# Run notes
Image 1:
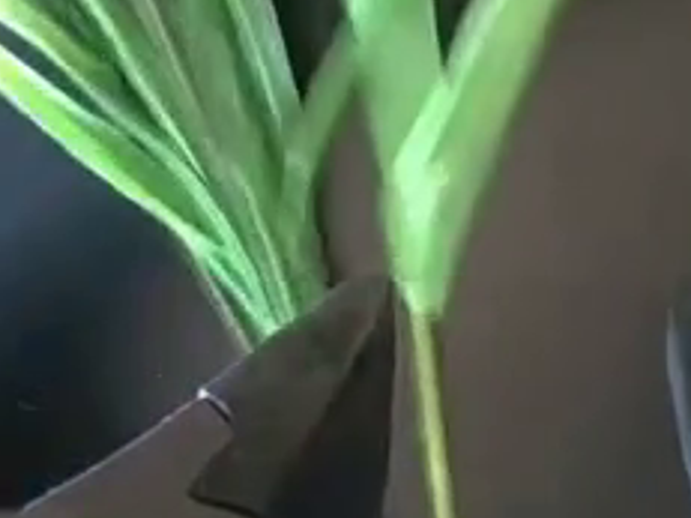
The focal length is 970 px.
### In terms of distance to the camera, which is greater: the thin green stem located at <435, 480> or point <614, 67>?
The thin green stem located at <435, 480> is the more distant one.

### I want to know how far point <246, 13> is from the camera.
0.167 meters or so.

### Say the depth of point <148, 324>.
0.210 meters.

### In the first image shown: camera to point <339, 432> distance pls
0.073 meters or so.

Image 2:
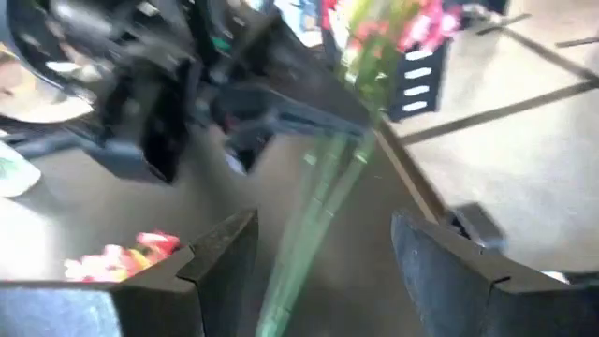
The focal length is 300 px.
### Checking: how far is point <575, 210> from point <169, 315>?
My estimate is 1.598 meters.

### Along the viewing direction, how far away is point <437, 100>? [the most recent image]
It's roughly 0.698 meters from the lens.

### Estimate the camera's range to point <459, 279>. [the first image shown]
That's 0.198 meters.

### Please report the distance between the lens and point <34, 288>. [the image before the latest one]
I'd say 0.208 meters.

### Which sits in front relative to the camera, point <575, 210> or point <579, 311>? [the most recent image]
Point <579, 311> is closest.

